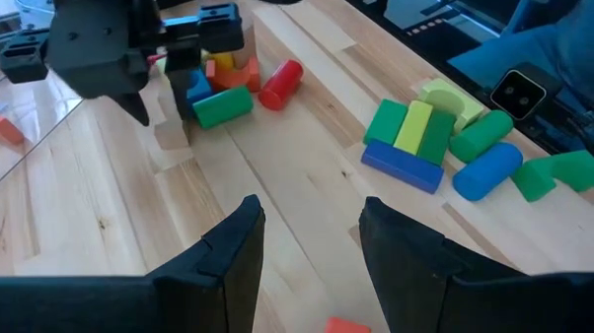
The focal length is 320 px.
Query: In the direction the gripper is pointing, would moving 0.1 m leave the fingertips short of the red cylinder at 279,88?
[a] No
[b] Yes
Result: b
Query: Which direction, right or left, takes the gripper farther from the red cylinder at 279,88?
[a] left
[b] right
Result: b
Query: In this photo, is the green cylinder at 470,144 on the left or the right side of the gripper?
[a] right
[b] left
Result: a
